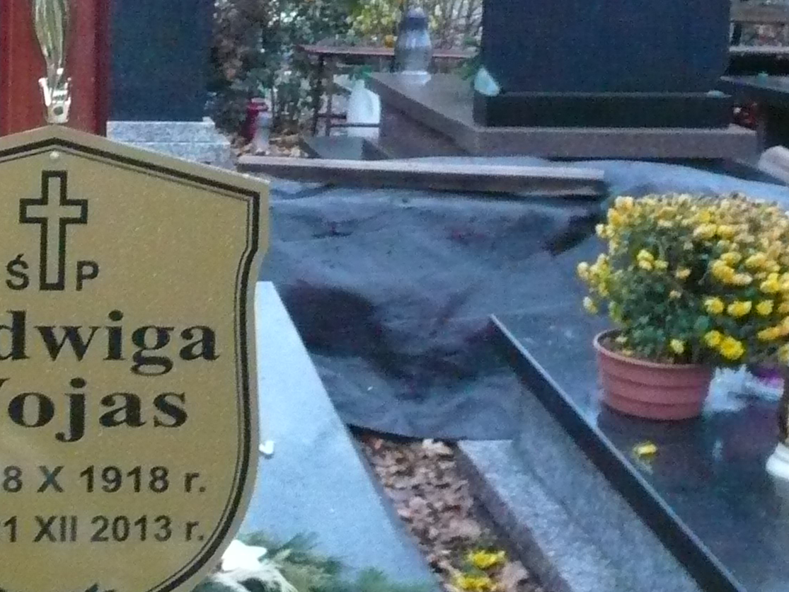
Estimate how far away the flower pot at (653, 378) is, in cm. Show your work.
Edges: (596, 359), (707, 395)
Physical span ≈ 21.0 cm
Span in the image = √((707 - 596)² + (395 - 359)²) = 117 px
Focal length ≈ 1760 px
Depth = focal length × physical span / span in the image = 1760 × 21.0 / 117 = 315.9 cm
